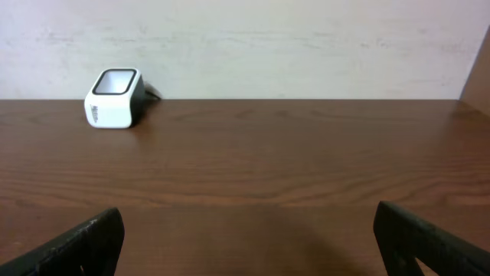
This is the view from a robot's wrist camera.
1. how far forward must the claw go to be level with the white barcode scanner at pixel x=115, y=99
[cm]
In the gripper's forward direction, the gap from the tips to the white barcode scanner at pixel x=115, y=99 measures 37.4 cm.
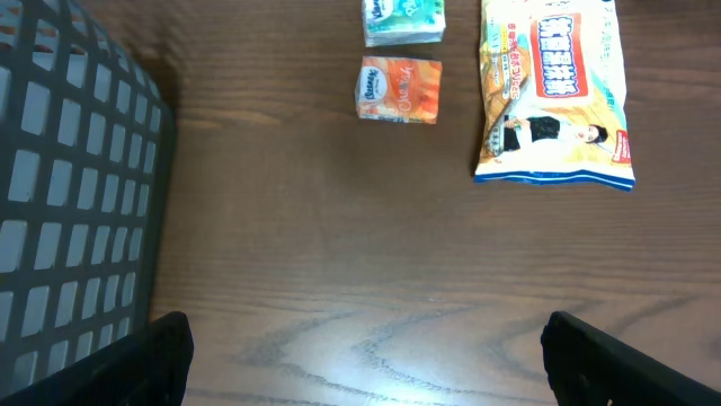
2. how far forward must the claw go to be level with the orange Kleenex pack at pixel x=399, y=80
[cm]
In the gripper's forward direction, the gap from the tips to the orange Kleenex pack at pixel x=399, y=80 measures 27.0 cm.
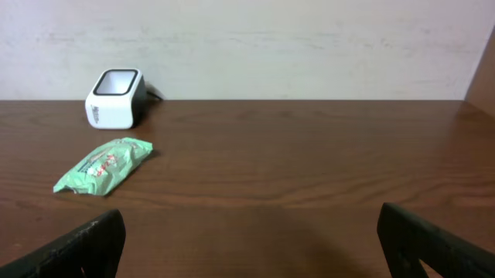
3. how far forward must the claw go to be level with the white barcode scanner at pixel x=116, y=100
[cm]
In the gripper's forward direction, the gap from the tips to the white barcode scanner at pixel x=116, y=100 measures 37.3 cm.
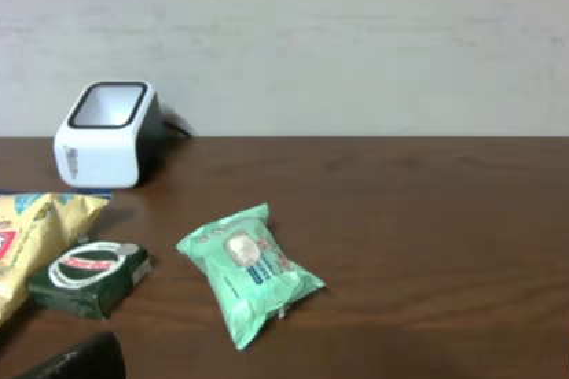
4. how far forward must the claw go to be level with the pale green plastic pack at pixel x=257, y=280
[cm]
In the gripper's forward direction, the gap from the tips to the pale green plastic pack at pixel x=257, y=280 measures 19.4 cm.
